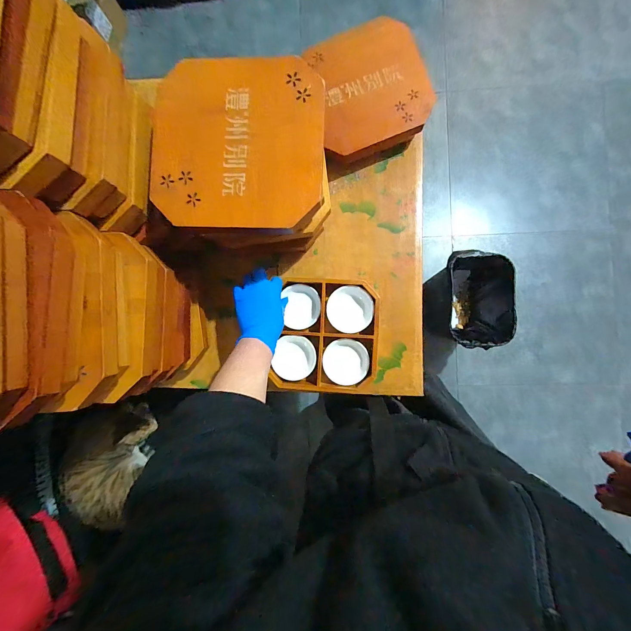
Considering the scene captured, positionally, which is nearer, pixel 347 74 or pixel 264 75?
pixel 264 75

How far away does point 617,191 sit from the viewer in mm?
1281

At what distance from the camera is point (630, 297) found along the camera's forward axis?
1.222 metres

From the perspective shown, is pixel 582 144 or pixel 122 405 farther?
pixel 582 144

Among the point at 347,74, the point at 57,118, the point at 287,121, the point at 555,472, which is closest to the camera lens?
the point at 57,118

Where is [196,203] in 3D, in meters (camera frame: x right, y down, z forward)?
(-0.155, -0.146, 0.396)

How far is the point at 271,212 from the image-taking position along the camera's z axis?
39.0 centimetres

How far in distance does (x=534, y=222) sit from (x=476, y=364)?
2.150ft

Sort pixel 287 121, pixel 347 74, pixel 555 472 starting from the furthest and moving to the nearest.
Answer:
pixel 555 472, pixel 347 74, pixel 287 121

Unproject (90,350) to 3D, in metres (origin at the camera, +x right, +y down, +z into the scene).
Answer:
(-0.260, 0.040, 0.351)

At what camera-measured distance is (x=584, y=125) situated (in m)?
1.286

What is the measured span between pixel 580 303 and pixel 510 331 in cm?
52.7

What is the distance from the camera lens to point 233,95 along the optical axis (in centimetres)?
39.9

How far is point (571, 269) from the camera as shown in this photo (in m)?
1.256

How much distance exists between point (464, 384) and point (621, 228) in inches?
36.69

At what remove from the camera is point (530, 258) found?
124.5 cm

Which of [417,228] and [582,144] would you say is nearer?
[417,228]

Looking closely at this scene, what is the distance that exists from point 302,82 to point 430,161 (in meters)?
1.148

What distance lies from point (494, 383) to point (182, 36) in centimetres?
212.4

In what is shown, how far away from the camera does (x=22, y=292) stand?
27.3 cm

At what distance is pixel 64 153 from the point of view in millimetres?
307

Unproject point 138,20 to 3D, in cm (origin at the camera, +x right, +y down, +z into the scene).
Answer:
(-82.4, -137.8, 141.9)

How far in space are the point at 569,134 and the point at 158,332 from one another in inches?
67.73
